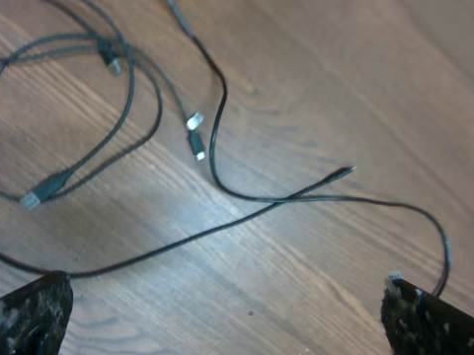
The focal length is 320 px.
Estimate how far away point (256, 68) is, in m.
0.374
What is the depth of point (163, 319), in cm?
32.3
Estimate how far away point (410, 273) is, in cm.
42.2
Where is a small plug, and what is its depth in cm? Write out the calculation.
Pixel: (50, 185)
Edge pixels: (24, 207), (68, 170)
Size in the image = sqrt((68 - 24)^2 + (207 - 170)^2) = 57 px
Actual size: about 5.0 cm
Depth = focal length * actual size / size in the image = 320 * 5.0 / 57 = 28.1 cm
